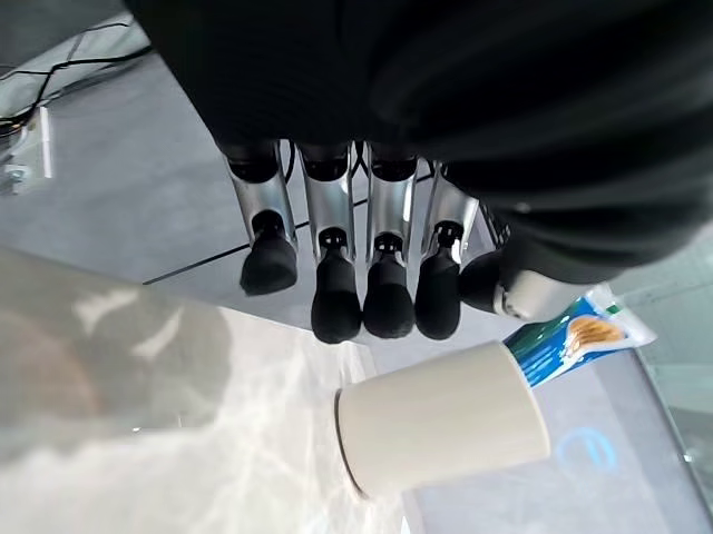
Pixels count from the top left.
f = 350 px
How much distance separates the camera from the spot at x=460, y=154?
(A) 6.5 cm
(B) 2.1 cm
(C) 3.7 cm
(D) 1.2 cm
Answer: (A)
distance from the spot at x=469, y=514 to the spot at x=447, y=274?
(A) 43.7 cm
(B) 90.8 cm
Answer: (A)
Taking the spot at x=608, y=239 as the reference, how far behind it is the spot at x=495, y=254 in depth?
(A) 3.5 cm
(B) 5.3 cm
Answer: (B)
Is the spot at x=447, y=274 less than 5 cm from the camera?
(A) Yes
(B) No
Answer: (B)
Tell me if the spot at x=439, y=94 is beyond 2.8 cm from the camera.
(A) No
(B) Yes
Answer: (B)
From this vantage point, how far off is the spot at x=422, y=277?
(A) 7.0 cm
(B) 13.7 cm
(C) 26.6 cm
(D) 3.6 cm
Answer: (B)
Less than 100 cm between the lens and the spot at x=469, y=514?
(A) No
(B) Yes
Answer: (B)
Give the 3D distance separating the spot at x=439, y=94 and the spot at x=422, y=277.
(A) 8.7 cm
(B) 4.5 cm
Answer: (A)
